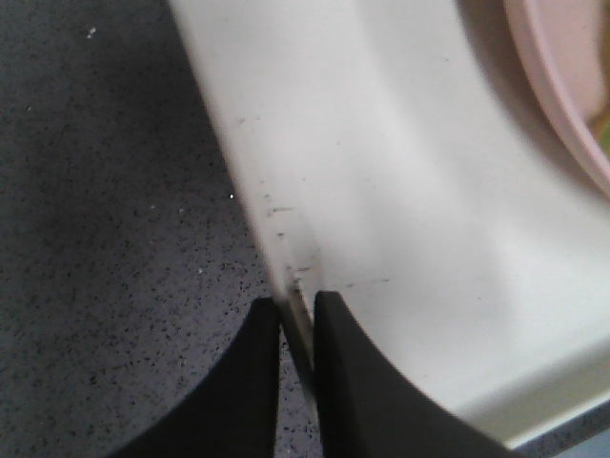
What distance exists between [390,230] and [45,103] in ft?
0.81

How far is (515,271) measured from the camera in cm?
14.4

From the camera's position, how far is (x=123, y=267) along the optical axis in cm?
27.4

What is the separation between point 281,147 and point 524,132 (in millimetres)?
71

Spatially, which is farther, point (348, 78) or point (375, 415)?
point (348, 78)

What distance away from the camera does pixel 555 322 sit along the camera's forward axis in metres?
0.14

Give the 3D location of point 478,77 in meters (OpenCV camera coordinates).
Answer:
(0.053, -0.037, 0.137)

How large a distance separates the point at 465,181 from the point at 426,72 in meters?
0.03

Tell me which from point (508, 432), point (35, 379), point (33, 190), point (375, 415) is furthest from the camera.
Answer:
point (33, 190)

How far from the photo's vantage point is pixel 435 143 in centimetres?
13.9

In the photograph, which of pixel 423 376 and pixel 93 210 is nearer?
pixel 423 376

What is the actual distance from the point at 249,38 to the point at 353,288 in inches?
3.08

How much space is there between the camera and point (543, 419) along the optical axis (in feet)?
0.44

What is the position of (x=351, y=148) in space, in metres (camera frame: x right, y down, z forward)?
(0.017, -0.017, 0.138)

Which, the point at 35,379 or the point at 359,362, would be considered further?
the point at 35,379

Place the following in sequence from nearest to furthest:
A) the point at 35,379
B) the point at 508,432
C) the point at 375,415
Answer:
the point at 375,415 → the point at 508,432 → the point at 35,379

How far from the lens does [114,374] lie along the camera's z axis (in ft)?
0.85

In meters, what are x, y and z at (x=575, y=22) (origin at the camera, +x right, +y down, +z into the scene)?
(0.084, -0.055, 0.142)

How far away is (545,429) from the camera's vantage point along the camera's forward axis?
0.13 m

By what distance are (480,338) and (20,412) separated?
0.24m

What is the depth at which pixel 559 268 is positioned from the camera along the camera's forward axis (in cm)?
14.5

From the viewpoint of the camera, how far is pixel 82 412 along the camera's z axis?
254 mm

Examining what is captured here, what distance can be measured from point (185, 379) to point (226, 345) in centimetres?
2.8
